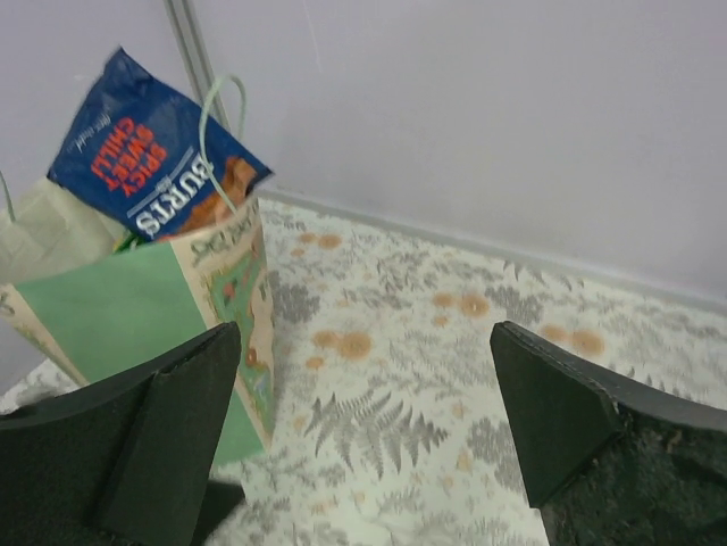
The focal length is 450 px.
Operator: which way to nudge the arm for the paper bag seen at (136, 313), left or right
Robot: left
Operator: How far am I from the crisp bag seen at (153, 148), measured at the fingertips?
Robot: 0.31 metres
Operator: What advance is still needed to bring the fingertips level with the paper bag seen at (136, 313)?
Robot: 0.11 metres
